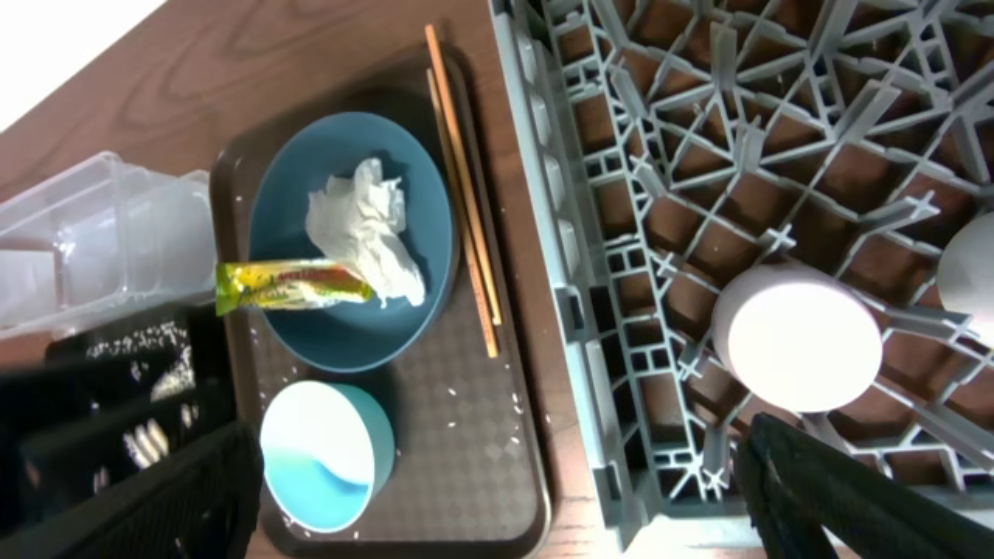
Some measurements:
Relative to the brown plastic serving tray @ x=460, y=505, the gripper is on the right.
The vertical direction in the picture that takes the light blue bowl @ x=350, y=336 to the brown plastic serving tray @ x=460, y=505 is down.
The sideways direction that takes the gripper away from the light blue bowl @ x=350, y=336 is right.
